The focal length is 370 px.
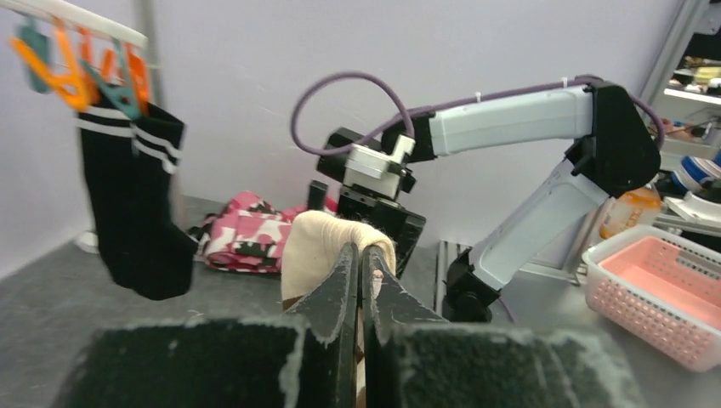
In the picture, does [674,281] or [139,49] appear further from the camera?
[674,281]

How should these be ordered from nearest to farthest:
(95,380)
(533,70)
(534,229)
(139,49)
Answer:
1. (95,380)
2. (139,49)
3. (534,229)
4. (533,70)

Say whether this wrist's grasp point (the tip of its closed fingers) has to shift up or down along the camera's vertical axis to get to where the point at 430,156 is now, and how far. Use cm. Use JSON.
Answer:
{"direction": "up", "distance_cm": 7.9}

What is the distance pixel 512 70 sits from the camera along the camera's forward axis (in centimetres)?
71.1

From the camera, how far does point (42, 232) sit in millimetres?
673

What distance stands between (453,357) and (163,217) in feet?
1.352

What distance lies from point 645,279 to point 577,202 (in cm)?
54.6

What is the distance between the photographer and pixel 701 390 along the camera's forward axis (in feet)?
1.908

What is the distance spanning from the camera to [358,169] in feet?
1.266

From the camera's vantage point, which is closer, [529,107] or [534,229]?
[529,107]

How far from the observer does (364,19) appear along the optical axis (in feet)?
2.362

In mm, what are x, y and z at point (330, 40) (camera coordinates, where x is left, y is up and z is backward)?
(73, 337, -748)

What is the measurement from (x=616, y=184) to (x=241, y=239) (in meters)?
0.587

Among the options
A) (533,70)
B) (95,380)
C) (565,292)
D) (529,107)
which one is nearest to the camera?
(95,380)

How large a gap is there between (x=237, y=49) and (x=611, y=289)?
0.885 metres

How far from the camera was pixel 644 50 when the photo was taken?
0.661 meters

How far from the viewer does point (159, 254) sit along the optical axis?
0.415 meters

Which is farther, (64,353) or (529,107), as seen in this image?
(64,353)

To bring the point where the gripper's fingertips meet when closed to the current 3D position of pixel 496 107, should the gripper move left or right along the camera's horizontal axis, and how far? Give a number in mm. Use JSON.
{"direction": "right", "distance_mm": 154}

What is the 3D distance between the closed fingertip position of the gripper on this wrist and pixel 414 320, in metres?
0.076

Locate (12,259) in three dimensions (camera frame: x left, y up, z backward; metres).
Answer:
(0.610, -0.094, -0.628)

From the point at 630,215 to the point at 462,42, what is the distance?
58.7cm

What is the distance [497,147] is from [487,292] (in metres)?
0.368

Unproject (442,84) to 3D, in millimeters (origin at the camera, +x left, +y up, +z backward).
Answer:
(-155, 245, -746)

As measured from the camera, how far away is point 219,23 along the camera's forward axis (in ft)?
2.535

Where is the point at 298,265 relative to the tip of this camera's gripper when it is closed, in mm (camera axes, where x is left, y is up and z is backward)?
(30, -10, -26)

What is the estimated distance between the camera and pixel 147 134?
34.5 centimetres
